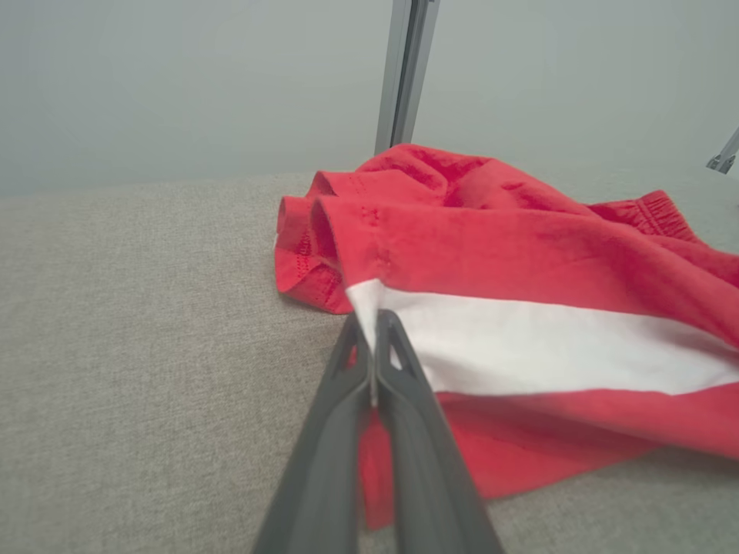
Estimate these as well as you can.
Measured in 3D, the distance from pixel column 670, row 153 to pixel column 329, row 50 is 0.90 meters.
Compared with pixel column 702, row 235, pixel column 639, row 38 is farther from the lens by 0.36 meters.
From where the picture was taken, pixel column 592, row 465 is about 0.14 meters away.
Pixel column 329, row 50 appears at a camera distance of 0.51 meters.
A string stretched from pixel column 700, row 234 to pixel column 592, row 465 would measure 0.27 meters.
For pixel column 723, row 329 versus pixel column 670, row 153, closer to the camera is pixel column 723, row 329.
